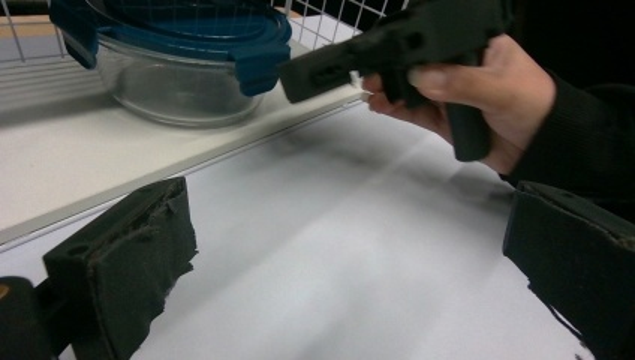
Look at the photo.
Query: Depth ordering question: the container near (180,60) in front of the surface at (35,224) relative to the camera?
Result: no
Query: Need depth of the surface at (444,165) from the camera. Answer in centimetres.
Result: about 32.5 cm
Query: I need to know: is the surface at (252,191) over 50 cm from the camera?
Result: no
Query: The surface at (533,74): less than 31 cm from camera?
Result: yes
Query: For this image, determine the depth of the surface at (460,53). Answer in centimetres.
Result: about 17.7 cm
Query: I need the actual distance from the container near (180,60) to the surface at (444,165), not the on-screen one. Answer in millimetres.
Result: about 252 mm
